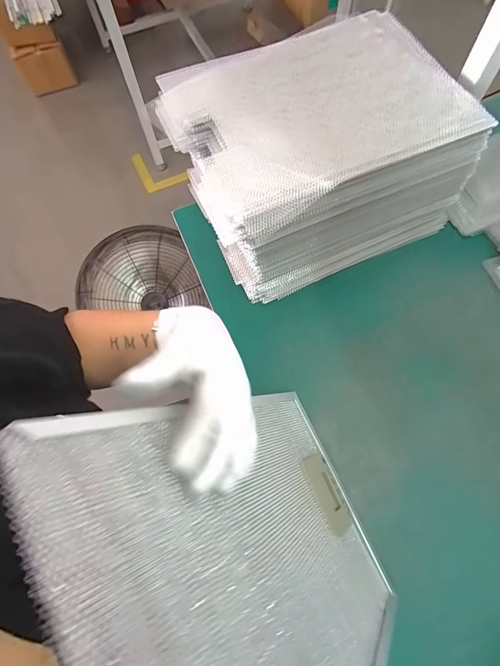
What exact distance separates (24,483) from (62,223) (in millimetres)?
2004

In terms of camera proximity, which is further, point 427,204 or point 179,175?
point 179,175

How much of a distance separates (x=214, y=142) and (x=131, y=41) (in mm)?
2237

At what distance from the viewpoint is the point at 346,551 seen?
0.343 m

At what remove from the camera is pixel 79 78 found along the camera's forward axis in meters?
1.891

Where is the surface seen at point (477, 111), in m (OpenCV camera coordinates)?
(0.268, -0.259, 0.400)

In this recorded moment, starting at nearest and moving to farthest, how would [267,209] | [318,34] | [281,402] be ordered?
1. [267,209]
2. [281,402]
3. [318,34]

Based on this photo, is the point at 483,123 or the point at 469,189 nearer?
the point at 483,123

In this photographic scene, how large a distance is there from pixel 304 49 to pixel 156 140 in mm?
1269

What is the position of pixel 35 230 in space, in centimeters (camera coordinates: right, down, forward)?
(-118.8, -56.1, 188.3)

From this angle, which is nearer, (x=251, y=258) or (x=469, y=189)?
(x=251, y=258)

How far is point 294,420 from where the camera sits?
419 millimetres

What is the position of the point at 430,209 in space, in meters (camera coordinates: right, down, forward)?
(0.271, -0.184, 0.505)

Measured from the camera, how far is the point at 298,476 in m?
0.366

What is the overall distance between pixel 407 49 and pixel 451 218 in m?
0.244

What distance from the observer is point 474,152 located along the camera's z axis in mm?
427

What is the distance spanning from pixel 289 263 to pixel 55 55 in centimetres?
212.4

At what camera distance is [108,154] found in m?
1.718

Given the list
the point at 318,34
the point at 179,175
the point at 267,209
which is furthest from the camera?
the point at 179,175

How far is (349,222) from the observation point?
45.1 cm

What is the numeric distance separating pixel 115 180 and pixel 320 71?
5.246ft

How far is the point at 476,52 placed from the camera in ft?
1.385

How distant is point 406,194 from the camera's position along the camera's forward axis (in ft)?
1.462
